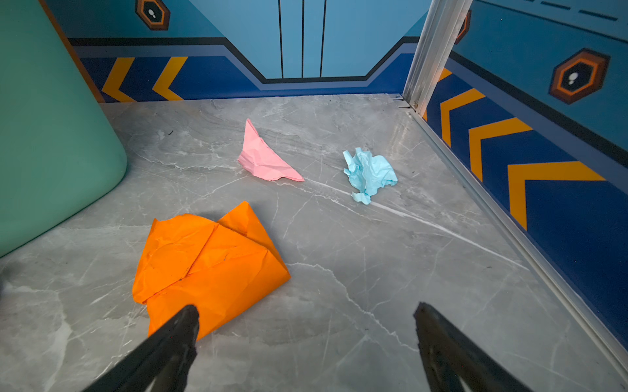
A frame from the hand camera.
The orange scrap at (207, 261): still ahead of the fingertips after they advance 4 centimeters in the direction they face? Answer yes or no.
Yes.
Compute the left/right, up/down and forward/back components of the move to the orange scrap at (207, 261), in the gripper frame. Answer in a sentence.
Measured from the fingertips in the gripper's frame, the orange scrap at (207, 261) lies 73 millimeters left, 34 millimeters down and 65 millimeters forward.
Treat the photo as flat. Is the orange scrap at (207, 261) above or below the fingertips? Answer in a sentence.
In the photo, the orange scrap at (207, 261) is above the fingertips.
